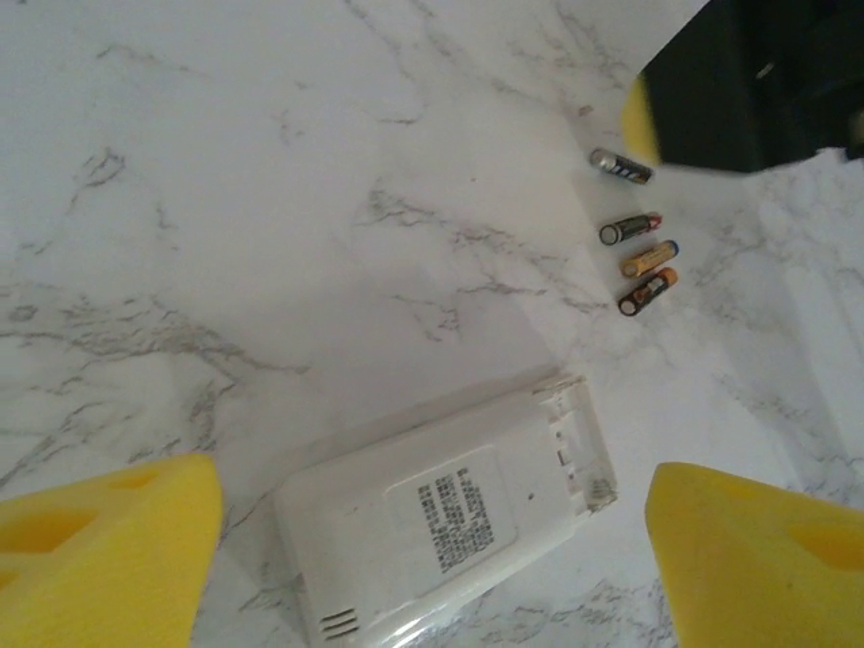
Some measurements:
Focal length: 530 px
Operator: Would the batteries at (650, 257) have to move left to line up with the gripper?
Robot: yep
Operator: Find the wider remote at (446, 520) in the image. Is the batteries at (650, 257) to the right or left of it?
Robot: right
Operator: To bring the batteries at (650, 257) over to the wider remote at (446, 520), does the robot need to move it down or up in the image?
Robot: down
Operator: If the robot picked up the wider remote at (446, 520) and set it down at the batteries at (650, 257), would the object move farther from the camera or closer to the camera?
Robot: farther
